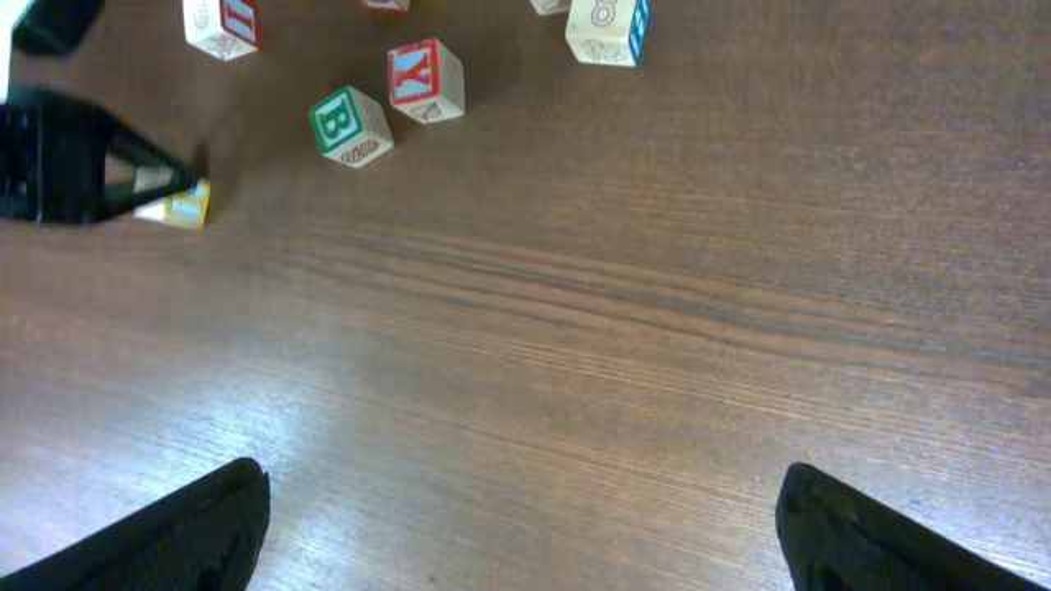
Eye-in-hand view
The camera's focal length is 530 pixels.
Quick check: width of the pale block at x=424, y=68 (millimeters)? 41 mm
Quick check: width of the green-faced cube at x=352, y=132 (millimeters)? 41 mm
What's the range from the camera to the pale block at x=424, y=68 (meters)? 0.281 m
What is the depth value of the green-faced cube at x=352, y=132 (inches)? 11.6 in
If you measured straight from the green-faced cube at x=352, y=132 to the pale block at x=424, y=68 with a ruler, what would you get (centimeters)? 5.4 cm
